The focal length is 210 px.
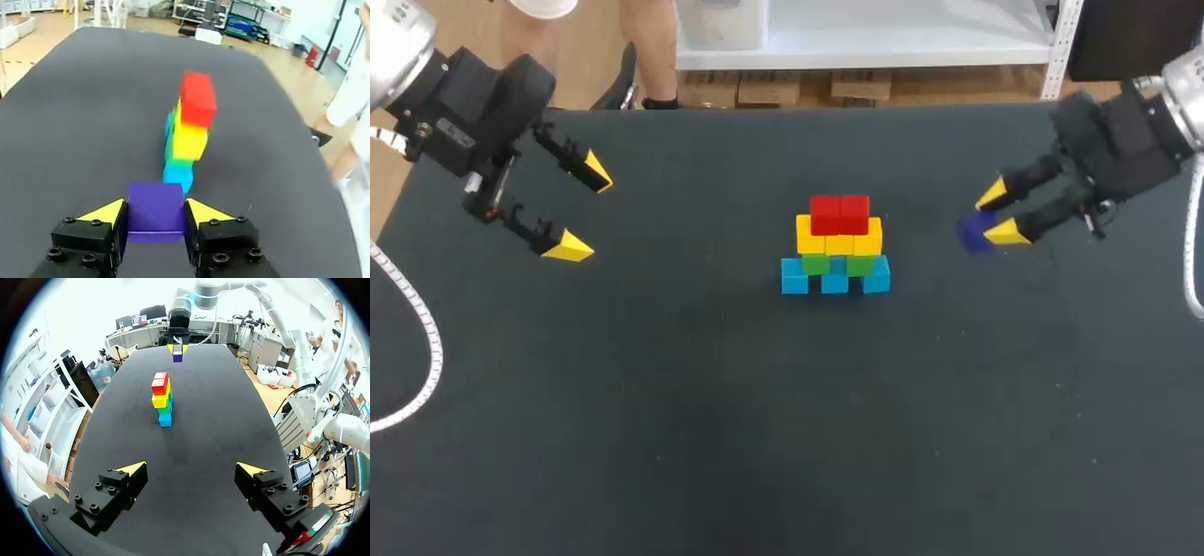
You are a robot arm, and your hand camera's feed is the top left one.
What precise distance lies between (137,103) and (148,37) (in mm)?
374

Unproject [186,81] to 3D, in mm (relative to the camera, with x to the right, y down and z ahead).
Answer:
(2, -64, 228)

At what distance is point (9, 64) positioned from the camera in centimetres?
166.2

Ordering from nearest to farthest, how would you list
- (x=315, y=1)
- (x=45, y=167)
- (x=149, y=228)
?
(x=149, y=228)
(x=45, y=167)
(x=315, y=1)

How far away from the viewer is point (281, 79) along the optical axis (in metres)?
2.739

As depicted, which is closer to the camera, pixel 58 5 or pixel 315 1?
pixel 58 5

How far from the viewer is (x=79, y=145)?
27.3cm

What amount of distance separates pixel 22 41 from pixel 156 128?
3219 millimetres

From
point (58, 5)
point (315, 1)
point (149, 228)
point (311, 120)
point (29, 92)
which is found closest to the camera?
point (149, 228)

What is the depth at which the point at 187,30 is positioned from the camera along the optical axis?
116.25 inches

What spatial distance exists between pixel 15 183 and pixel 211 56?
23.51 inches

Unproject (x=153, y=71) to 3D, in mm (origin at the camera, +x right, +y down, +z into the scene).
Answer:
(-72, -158, 467)

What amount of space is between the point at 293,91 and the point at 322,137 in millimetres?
2000

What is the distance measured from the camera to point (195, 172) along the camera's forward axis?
0.959ft

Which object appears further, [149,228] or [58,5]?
[58,5]

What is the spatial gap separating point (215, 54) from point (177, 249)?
0.583 metres

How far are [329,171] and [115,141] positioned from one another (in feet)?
1.363

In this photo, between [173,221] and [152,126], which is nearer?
[173,221]

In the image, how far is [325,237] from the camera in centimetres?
24.8

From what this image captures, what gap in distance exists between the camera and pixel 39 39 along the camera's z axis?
2207mm

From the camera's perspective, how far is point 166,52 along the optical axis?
0.560 meters

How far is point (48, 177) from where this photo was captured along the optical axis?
0.739 feet

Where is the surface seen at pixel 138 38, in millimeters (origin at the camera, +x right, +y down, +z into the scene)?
(-144, -322, 604)
